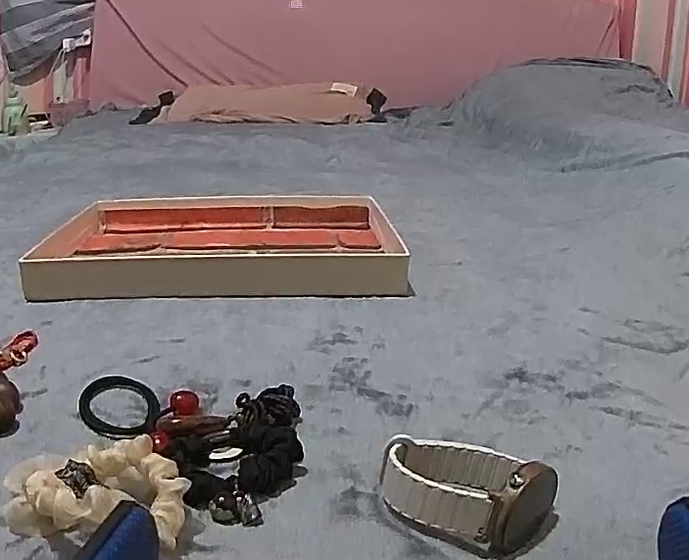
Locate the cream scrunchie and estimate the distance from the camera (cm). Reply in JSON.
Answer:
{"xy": [97, 497], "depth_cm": 20.3}

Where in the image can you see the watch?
[472,491]

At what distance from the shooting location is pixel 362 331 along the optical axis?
17.16 inches

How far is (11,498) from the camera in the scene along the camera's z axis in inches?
9.44

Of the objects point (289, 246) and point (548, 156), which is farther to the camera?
point (548, 156)

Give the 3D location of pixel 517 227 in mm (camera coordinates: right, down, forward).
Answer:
(214, -68, 731)

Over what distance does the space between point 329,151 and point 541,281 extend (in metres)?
0.775

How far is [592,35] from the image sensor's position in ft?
6.805

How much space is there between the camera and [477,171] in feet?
3.692

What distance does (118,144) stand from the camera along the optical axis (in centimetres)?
135.8

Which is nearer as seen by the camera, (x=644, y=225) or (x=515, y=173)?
(x=644, y=225)

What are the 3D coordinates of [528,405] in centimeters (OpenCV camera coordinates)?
(11.1, 7.5, 34.9)

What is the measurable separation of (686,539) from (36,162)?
1325mm

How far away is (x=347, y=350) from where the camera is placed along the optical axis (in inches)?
16.08

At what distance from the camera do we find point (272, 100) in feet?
6.340

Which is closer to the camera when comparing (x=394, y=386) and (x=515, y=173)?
(x=394, y=386)

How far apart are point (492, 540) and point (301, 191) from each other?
2.324 ft

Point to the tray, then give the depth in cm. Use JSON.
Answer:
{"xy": [218, 276], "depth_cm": 48.0}

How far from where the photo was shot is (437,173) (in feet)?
3.568

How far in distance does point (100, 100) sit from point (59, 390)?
207.1 centimetres
